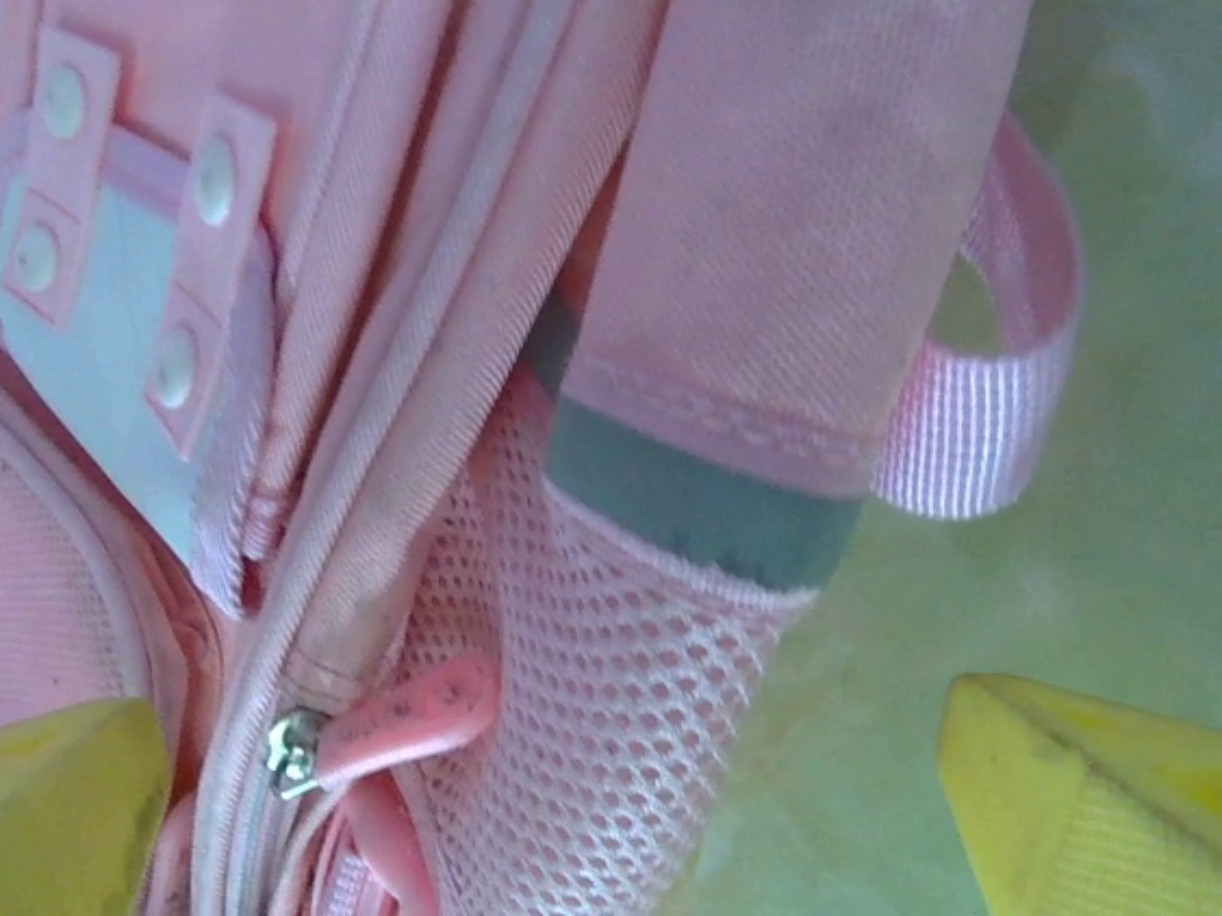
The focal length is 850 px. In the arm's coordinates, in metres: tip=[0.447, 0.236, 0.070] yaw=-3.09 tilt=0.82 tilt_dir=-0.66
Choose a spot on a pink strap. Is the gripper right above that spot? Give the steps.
Pink strap: pixel (1021, 242)
Where the gripper would land: (569, 719)
Gap right in the picture ≈ 0.043 m
Gap up in the picture ≈ 0.054 m
Picture right, in the arm's axes = (cos(yaw), sin(yaw)) = (cos(-3.09), sin(-3.09)) = (-0.999, -0.052)
Picture up, in the arm's axes = (-sin(yaw), cos(yaw)) = (0.052, -0.999)
Move = gap right · picture right + gap up · picture up = 0.043 · (-0.999, -0.052) + 0.054 · (0.052, -0.999) = (-0.040, -0.056) m
Goal = tip + move = (0.447, 0.236) + (-0.040, -0.056) = (0.407, 0.180) m
Length of the move = √((-0.040)² + (-0.056)²) = 0.069 m
Lined up (within 0.02 m)? 0.069 ≥ 0.02, so no
